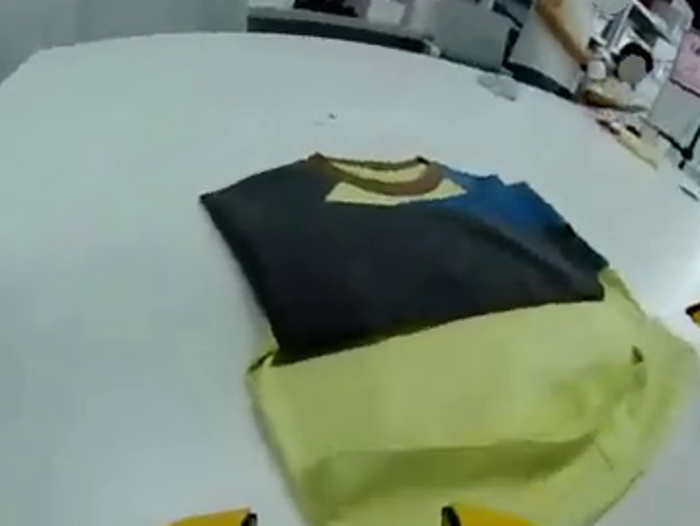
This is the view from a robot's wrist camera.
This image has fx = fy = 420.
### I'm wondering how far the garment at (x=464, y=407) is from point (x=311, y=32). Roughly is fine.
~259cm

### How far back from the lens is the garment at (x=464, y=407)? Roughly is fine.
~20cm

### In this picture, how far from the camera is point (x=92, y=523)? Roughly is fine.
~12cm

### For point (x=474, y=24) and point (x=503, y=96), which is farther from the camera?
Point (x=474, y=24)

